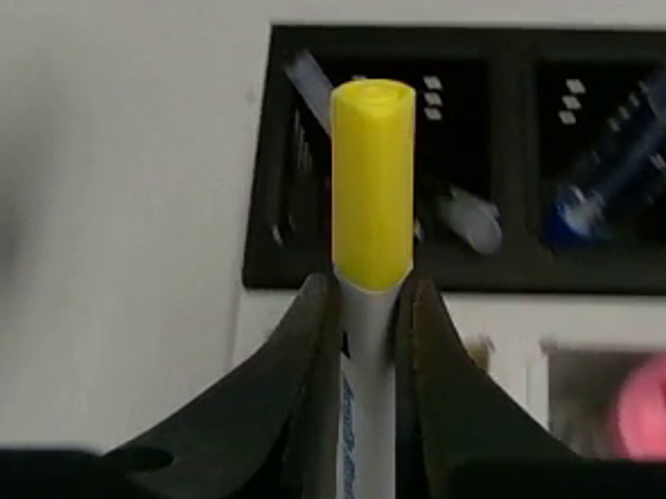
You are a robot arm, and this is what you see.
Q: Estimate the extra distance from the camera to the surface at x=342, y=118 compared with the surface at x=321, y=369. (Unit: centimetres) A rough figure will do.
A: 2 cm.
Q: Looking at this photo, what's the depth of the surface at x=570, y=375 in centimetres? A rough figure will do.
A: 30 cm.
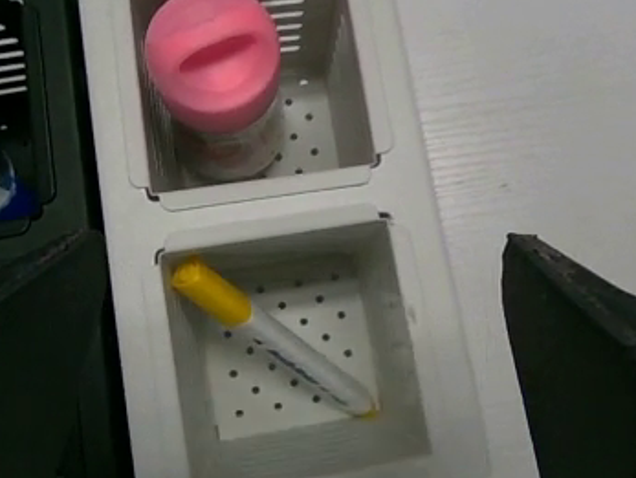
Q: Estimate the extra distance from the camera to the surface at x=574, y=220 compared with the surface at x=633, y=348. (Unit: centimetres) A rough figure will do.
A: 28 cm.
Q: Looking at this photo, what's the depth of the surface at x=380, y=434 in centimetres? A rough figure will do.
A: 27 cm.
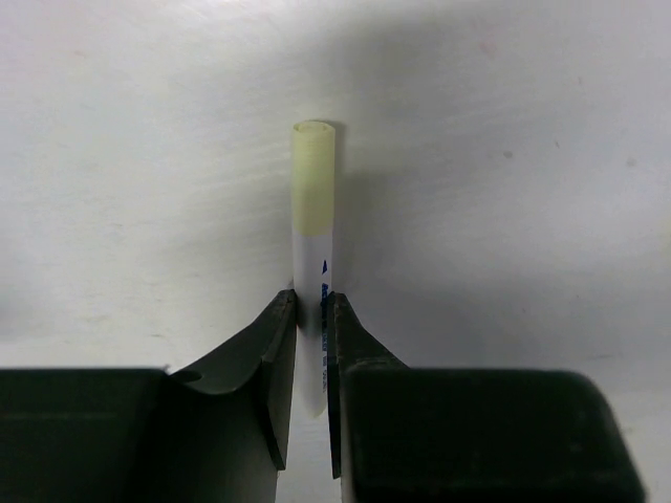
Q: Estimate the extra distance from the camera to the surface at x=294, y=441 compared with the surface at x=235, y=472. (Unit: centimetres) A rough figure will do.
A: 14 cm.
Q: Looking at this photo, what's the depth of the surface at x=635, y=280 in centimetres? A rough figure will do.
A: 14 cm.
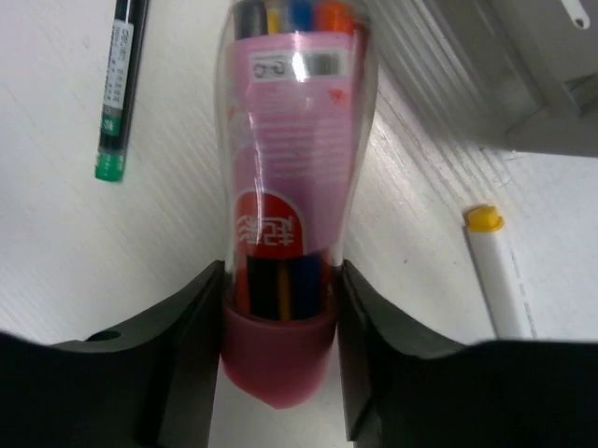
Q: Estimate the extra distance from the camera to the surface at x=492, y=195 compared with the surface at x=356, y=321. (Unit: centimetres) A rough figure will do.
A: 4 cm.
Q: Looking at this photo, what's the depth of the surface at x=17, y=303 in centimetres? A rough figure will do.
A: 17 cm.
